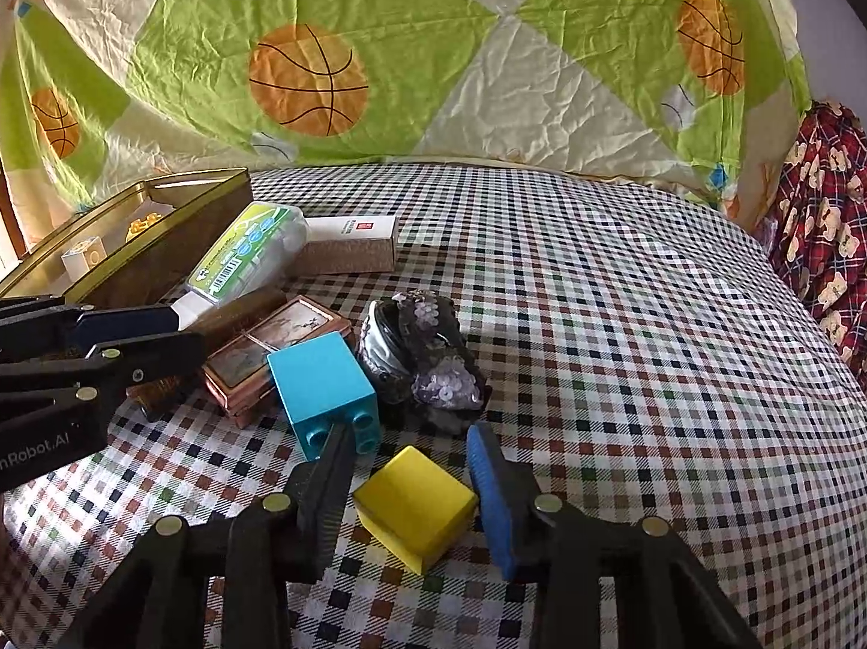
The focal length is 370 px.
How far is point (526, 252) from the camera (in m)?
0.261
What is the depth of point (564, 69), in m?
0.323
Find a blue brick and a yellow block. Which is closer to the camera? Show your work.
Blue brick: at (323, 386), depth ≈ 12.6 cm
Yellow block: at (413, 503), depth ≈ 9.5 cm
Compare the depths: 9.5 < 12.6
Closer: yellow block
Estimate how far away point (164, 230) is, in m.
0.218
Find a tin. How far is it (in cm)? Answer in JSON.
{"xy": [164, 269], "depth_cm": 22.8}
